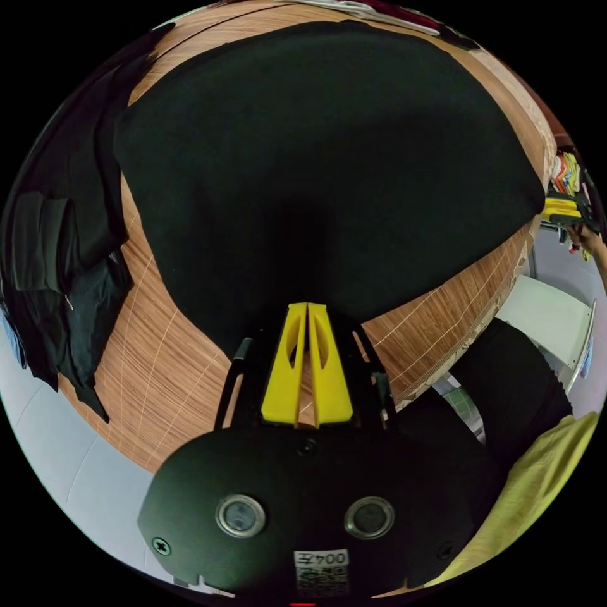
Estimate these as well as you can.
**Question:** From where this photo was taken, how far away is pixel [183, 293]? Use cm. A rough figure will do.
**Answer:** Approximately 13 centimeters.

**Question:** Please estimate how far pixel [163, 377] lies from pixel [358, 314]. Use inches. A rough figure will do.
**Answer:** Estimated: 9 inches.

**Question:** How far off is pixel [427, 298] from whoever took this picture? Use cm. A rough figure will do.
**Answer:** Approximately 15 centimeters.

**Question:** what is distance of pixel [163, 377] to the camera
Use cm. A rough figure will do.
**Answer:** Maybe 17 centimeters.

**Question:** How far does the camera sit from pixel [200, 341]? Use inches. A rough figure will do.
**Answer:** Somewhere near 6 inches.

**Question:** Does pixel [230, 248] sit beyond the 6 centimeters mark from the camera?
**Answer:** yes

